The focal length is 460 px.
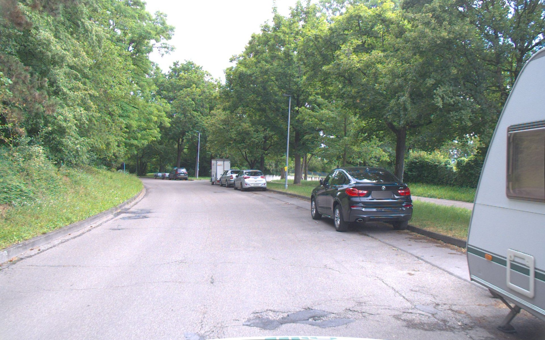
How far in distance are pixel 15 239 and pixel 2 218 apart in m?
1.91

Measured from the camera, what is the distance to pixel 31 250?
849 cm

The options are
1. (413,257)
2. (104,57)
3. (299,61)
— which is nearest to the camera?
(413,257)

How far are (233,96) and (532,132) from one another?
2938 centimetres

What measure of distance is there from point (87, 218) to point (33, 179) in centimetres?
225

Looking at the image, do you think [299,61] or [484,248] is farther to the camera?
[299,61]

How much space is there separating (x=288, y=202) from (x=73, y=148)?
9935 mm

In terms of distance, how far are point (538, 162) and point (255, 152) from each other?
37861 mm

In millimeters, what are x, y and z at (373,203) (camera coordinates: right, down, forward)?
(2361, 857, 11200)

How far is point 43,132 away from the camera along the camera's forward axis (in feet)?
54.5

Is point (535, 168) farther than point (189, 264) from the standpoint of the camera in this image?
No

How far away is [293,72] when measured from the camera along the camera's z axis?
29557mm

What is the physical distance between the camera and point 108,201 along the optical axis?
17.1 metres

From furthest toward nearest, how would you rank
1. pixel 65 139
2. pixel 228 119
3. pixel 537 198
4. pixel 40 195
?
pixel 228 119, pixel 65 139, pixel 40 195, pixel 537 198

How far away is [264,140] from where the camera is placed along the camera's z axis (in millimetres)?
45857

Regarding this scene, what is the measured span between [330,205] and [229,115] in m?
29.7

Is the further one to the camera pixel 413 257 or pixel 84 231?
pixel 84 231

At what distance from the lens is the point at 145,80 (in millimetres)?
40247

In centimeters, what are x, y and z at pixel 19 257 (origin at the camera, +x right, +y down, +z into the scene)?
(-443, 149, 788)

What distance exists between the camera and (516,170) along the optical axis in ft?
13.5

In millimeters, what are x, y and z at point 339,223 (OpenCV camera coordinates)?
(1634, 1401, 12000)

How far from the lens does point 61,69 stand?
1712 centimetres

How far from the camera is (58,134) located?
16.4m
